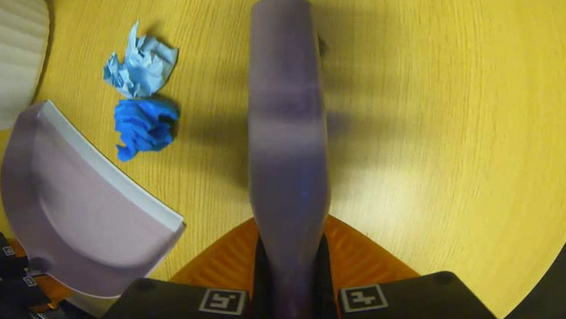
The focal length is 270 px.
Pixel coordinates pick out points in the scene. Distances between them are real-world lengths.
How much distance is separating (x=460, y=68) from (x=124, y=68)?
0.239 metres

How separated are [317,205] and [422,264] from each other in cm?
14.5

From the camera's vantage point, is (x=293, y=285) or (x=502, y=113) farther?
(x=502, y=113)

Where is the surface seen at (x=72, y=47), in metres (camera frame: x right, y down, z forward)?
(-0.197, -0.104, 0.167)

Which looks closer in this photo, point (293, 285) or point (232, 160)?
point (293, 285)

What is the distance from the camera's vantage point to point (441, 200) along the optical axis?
0.167 meters

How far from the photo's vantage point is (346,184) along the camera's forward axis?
0.171 m

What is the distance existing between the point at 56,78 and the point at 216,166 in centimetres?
19.3

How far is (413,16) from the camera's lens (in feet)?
0.469

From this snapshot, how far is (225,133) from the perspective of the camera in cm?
17.2

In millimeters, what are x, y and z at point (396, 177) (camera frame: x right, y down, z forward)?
(75, 16, 168)

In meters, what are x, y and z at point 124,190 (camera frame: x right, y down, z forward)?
(-0.127, 0.035, 0.190)

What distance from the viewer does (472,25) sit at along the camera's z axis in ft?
0.457

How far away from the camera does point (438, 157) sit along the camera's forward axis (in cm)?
16.2

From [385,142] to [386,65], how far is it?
0.186 feet

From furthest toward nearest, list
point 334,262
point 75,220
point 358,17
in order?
point 75,220, point 358,17, point 334,262

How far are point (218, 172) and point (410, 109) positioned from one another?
0.446 feet

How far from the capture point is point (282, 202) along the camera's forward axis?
0.102 meters

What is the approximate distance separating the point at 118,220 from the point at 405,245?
0.231 m

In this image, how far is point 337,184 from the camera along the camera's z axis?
17.2 centimetres

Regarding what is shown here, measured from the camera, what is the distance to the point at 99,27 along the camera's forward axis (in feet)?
0.530

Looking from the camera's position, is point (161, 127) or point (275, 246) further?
point (161, 127)

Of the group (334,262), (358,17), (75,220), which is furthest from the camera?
(75,220)
